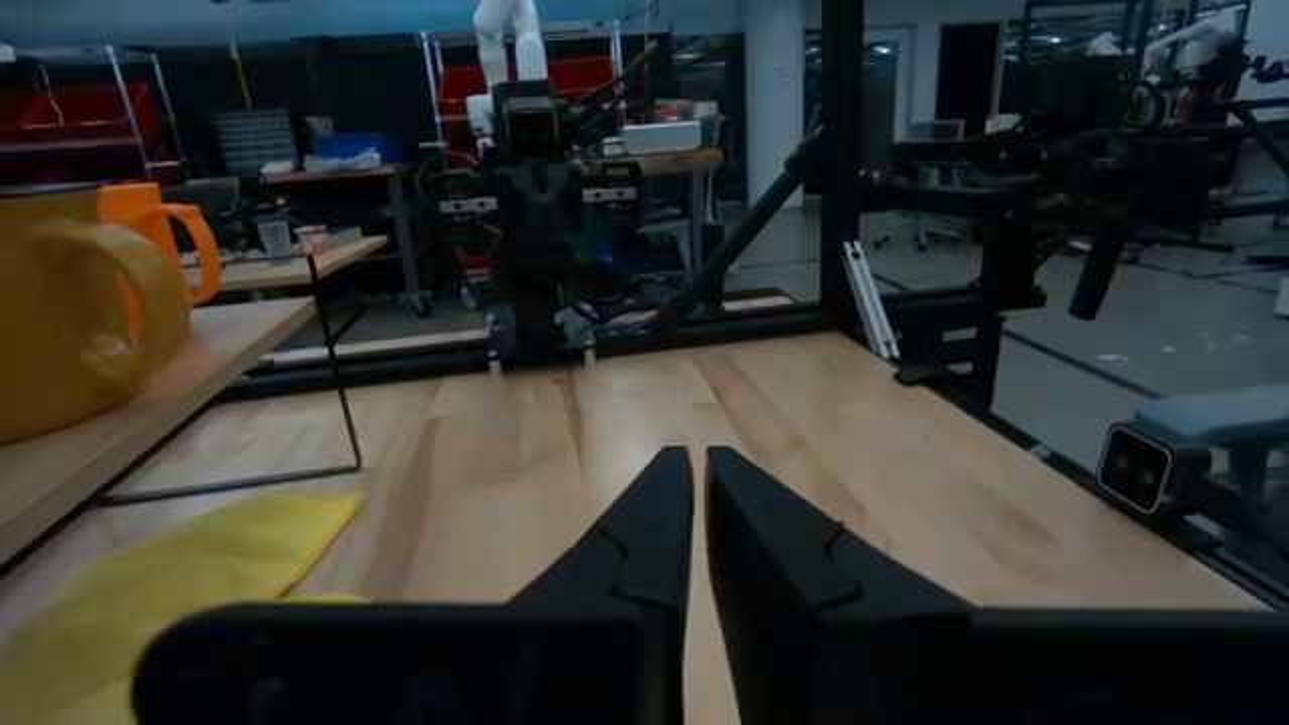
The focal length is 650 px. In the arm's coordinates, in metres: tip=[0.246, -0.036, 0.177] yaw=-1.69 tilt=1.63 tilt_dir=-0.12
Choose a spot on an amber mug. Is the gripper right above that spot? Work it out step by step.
Amber mug: pixel (77, 361)
Going straight down, the gripper lands: below the image
Error right in the image ~ -0.255 m
Error up in the image ~ 0.163 m
Image right, in the arm's axes = (cos(yaw), sin(yaw)) = (cos(-1.69), sin(-1.69)) = (-0.119, -0.993)
Image up, in the arm's axes = (-sin(yaw), cos(yaw)) = (0.993, -0.119)
Move = error right * image right + error up * image up = -0.255 * (-0.119, -0.993) + 0.163 * (0.993, -0.119) = (0.192, 0.234) m
Target = tip + move = (0.246, -0.036) + (0.192, 0.234) = (0.438, 0.198) m
Length of the move = sqrt(0.192**2 + 0.234**2) = 0.303 m
Lined up (within 0.02 m)? 0.303 >= 0.02, so no
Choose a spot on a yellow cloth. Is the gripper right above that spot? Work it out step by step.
Yellow cloth: pixel (234, 556)
Going straight down, the gripper lands: below the image
Error right in the image ~ -0.293 m
Error up in the image ~ 0.268 m
Image right, in the arm's axes = (cos(yaw), sin(yaw)) = (cos(-1.69), sin(-1.69)) = (-0.119, -0.993)
Image up, in the arm's axes = (-sin(yaw), cos(yaw)) = (0.993, -0.119)
Move = error right * image right + error up * image up = -0.293 * (-0.119, -0.993) + 0.268 * (0.993, -0.119) = (0.301, 0.259) m
Target = tip + move = (0.246, -0.036) + (0.301, 0.259) = (0.547, 0.223) m
Length of the move = sqrt(0.301**2 + 0.259**2) = 0.397 m
Lined up (within 0.02 m)? 0.397 >= 0.02, so no
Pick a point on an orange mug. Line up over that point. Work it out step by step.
Orange mug: pixel (131, 208)
Going straight down, the gripper lands: below the image
Error right in the image ~ -0.310 m
Error up in the image ~ 0.285 m
Image right, in the arm's axes = (cos(yaw), sin(yaw)) = (cos(-1.69), sin(-1.69)) = (-0.119, -0.993)
Image up, in the arm's axes = (-sin(yaw), cos(yaw)) = (0.993, -0.119)
Move = error right * image right + error up * image up = -0.310 * (-0.119, -0.993) + 0.285 * (0.993, -0.119) = (0.320, 0.274) m
Target = tip + move = (0.246, -0.036) + (0.320, 0.274) = (0.566, 0.238) m
Length of the move = sqrt(0.320**2 + 0.274**2) = 0.421 m
Lined up already (within 0.02 m)? 0.421 >= 0.02, so no
